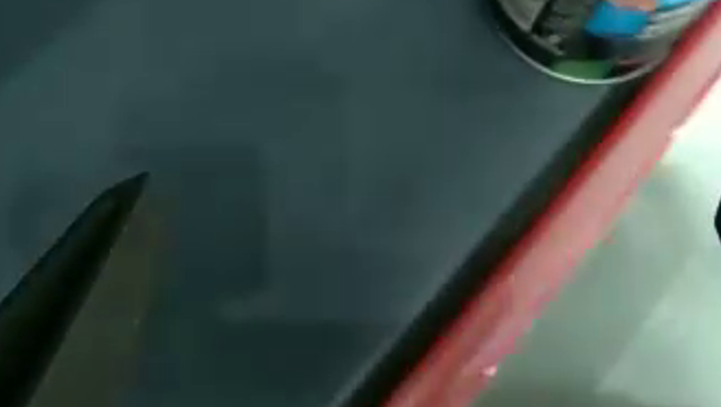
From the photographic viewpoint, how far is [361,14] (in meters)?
0.229

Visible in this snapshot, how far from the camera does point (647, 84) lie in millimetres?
233

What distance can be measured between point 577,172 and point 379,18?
3.06 inches

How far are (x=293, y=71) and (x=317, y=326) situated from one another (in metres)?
0.078

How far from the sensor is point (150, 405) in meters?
0.182

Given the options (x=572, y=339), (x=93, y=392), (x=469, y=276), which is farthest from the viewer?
(x=572, y=339)

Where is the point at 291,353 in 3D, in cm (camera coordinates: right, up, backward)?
(-1.8, -4.0, -18.8)

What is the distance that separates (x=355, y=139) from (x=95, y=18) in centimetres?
8.8

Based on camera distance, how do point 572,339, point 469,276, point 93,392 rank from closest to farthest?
1. point 93,392
2. point 469,276
3. point 572,339

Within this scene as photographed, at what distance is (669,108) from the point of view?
24.3 centimetres

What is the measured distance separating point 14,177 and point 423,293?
0.118m

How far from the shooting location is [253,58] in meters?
0.221

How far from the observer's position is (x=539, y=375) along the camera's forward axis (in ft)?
3.538

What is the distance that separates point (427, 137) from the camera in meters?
0.213

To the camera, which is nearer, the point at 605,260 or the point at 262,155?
the point at 262,155

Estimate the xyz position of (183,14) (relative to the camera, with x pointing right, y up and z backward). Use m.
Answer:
(-0.054, 0.058, -0.226)

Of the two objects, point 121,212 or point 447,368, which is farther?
point 447,368

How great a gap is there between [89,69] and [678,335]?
3.622ft

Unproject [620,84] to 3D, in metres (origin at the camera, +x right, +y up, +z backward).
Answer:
(0.082, 0.037, -0.225)

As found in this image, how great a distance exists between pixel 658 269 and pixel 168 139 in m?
1.092

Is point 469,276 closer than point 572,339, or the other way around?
point 469,276

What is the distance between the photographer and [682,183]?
1207 mm

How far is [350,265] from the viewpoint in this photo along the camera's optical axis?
0.198 m
